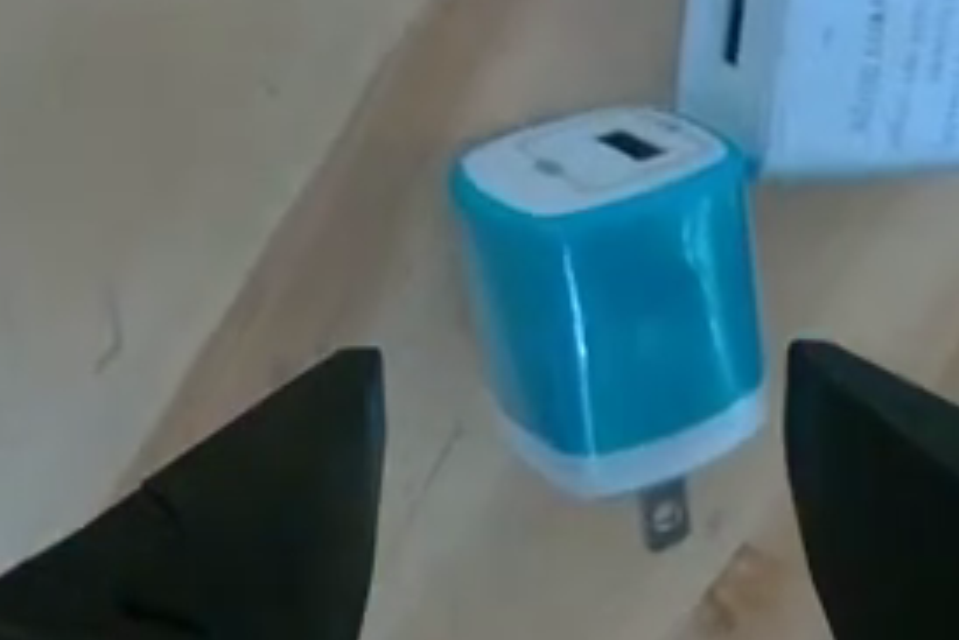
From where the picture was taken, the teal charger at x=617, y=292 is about 11.5 centimeters away.
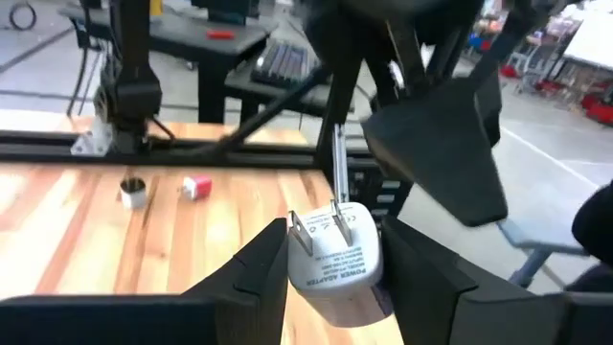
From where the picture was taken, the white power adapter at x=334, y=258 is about 9.0 centimeters away.
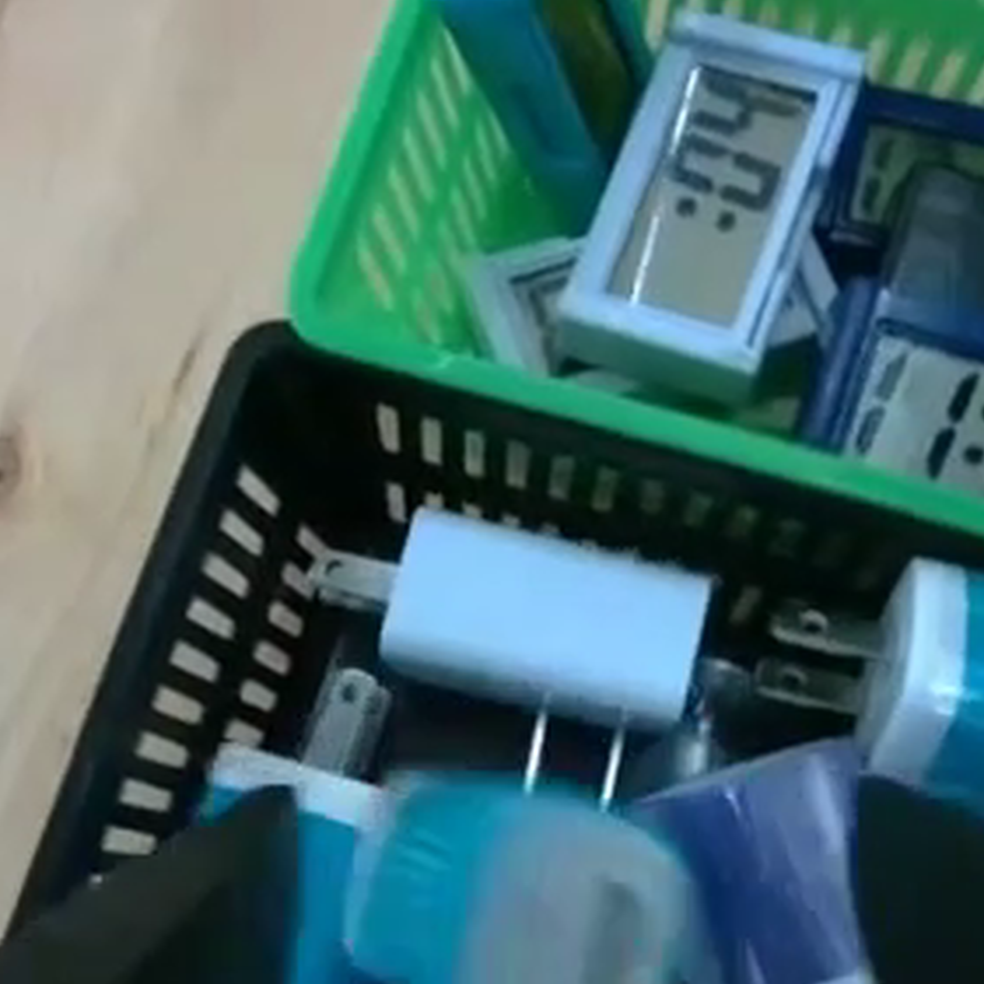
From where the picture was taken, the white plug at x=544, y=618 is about 16.7 centimeters away.
